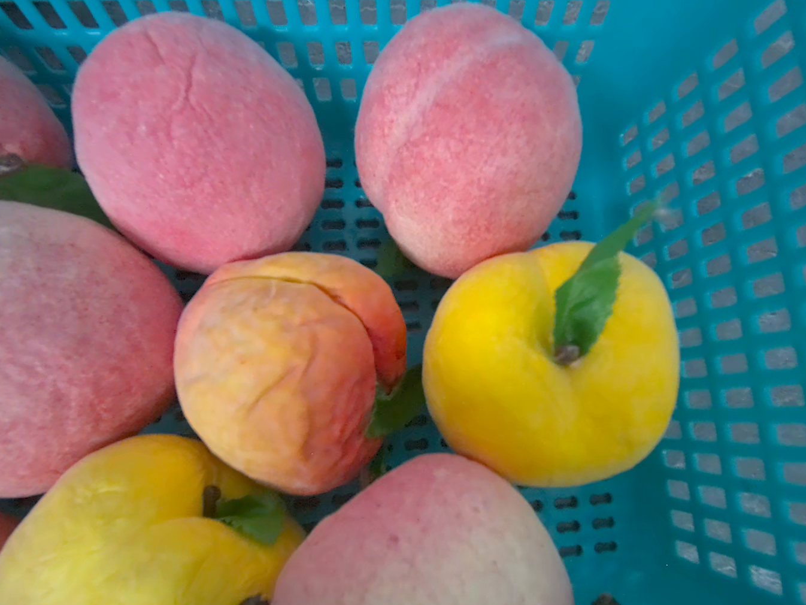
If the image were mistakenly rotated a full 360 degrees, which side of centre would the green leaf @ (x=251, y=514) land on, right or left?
left

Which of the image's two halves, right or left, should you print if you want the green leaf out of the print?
right

